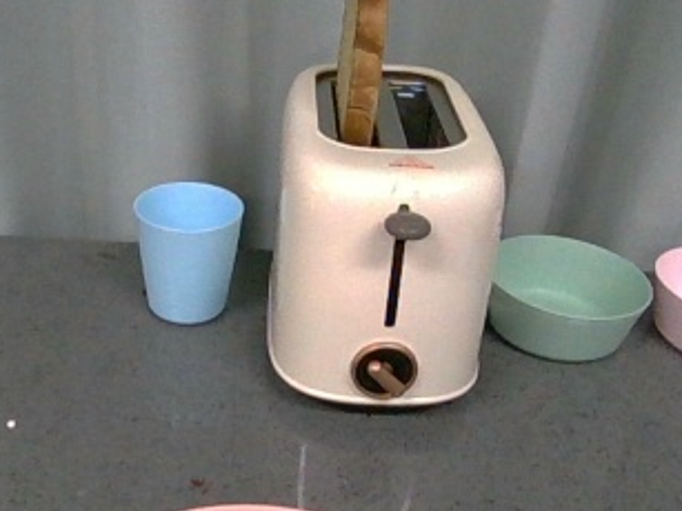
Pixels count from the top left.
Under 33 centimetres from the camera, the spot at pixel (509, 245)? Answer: No.
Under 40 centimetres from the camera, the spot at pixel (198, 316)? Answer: No.
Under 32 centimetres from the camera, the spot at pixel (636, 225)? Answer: No.
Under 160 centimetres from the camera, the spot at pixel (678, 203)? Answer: Yes.
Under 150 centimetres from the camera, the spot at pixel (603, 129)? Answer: Yes.
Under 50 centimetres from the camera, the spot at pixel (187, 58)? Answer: No.
